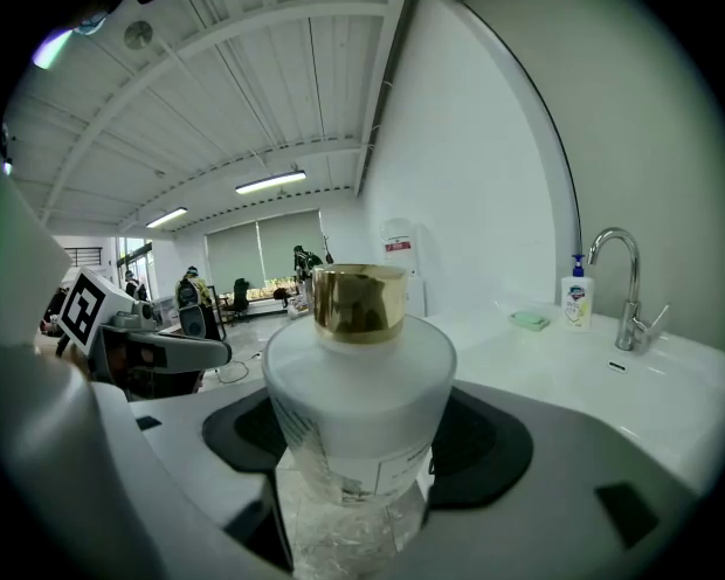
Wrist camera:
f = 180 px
Query: If I'm looking through this camera, how far away is the surface at (278, 143)?
Result: The surface at (278, 143) sits about 2.00 m away.
Query: The surface at (287, 284) closer than the surface at (248, 333)?
Result: No.
Query: Give me the depth of the surface at (207, 233).
Result: That's 3.88 m.
Query: Quick one: depth of the surface at (251, 318)?
Result: Roughly 4.15 m from the viewpoint.
Query: The surface at (218, 204) and the surface at (384, 235): which one is nearer to the camera?
Result: The surface at (384, 235) is nearer.
